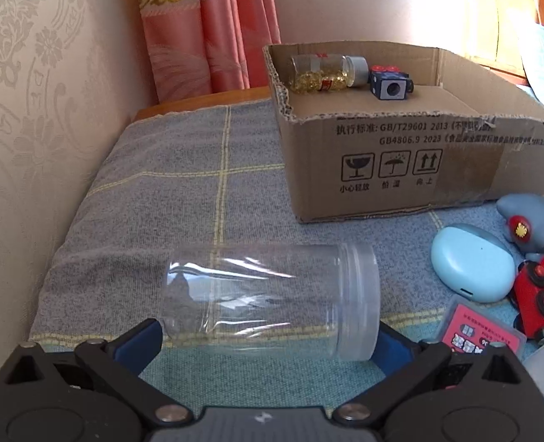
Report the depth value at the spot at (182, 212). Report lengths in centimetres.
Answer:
22.4 centimetres
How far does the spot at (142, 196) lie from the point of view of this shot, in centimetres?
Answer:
23.6 centimetres
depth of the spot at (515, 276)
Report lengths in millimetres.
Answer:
142 millimetres
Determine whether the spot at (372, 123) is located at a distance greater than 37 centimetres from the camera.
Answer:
nope
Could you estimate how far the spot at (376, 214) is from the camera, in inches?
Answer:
8.2 inches
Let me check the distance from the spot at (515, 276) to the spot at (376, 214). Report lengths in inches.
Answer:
4.1 inches
